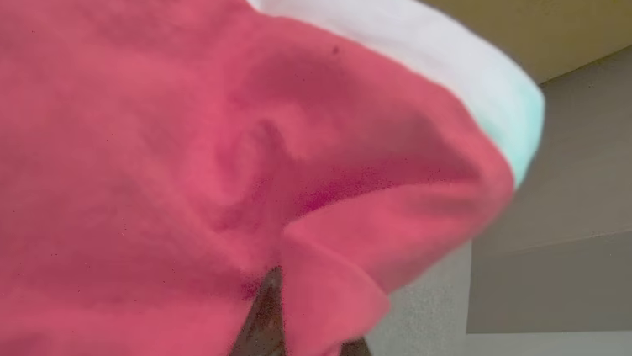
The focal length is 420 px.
[request] depth from camera for the spot at (534, 284)
A) 43.6 centimetres B) 82.1 centimetres
[reply] A)
[request] Find the depth of the spot at (591, 278).
A) 21.4 centimetres B) 11.3 centimetres C) 6.0 centimetres D) 40.5 centimetres
[reply] D)
[request] Tell me how far into the scene the spot at (614, 133) sits, measured from the camera.
A) 25.9 centimetres B) 60.0 centimetres C) 17.0 centimetres D) 39.4 centimetres
[reply] D)
[request] Check whether the distance from the camera to the spot at (550, 81) exceeds 90 centimetres.
A) No B) Yes
[reply] A)
[request] Distance of the spot at (556, 234) relative to the spot at (591, 278)?
A) 6.6 centimetres B) 10.6 centimetres
[reply] A)
[request] What's the distance to the spot at (556, 234) from the camera position?
A) 25.7 centimetres B) 39.1 centimetres
[reply] B)
[request] Camera-to-spot at (539, 252) range?
A) 187.4 centimetres B) 86.4 centimetres C) 18.4 centimetres D) 39.8 centimetres
[reply] D)
